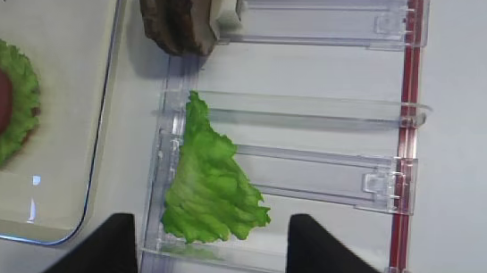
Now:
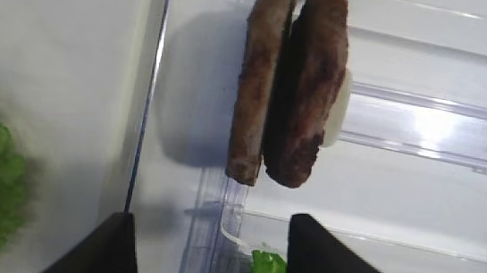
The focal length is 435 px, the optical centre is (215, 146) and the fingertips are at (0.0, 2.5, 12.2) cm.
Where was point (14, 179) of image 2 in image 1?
[31, 90]
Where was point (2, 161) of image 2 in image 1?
[24, 80]
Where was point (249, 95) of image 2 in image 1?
out of view
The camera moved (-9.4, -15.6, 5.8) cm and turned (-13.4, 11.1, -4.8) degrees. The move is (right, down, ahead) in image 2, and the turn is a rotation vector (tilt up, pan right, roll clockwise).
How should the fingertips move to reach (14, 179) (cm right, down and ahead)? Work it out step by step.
In image 1: (31, 90)
Lens distortion: small
With the camera's turn undone = (31, 90) rotated by (13.4, -11.1, 4.8) degrees = (-86, -55)
Disparity in y = -55 - 179 = -234 px
Pixels from centre = -55 - 146 = -201 px
Depth = (focal length × move down - pixels from centre × move ahead) / disparity = (435 × (-15.6) - (-201) × 5.8) / (-234) = (-6786 - (-1165.8)) / (-234) = -5620.2 / (-234) = 24.0 cm
Right of the camera ≈ -10.9 cm
Down from the camera ≈ 1.8 cm
Offset = (right, down, depth) - fingertips = (-10.9, 1.8, 24.0) - (0.0, 2.5, 12.2) = (-10.9, -0.7, 11.8) cm
Between the fingers? no
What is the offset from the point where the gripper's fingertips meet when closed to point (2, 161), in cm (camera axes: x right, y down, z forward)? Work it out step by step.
In image 1: (24, 80)
Lens distortion: small
With the camera's turn undone = (24, 80) rotated by (13.4, -11.1, 4.8) degrees = (-95, -69)
Disparity in y = -69 - 161 = -230 px
Pixels from centre = -69 - 146 = -215 px
Depth = (focal length × move down - pixels from centre × move ahead) / disparity = (435 × (-15.6) - (-215) × 5.8) / (-230) = (-6786 - (-1247)) / (-230) = -5539 / (-230) = 24.1 cm
Right of the camera = (x - centre x) × depth / focal length = (2 - 215) × 24.1 / 435 = -11.8 cm
Down from the camera = (y - centre y) × depth / focal length = (161 - 146) × 24.1 / 435 = 0.8 cm
Offset = (right, down, depth) - fingertips = (-11.8, 0.8, 24.1) - (0.0, 2.5, 12.2) = (-11.8, -1.7, 11.9) cm
Between the fingers? no
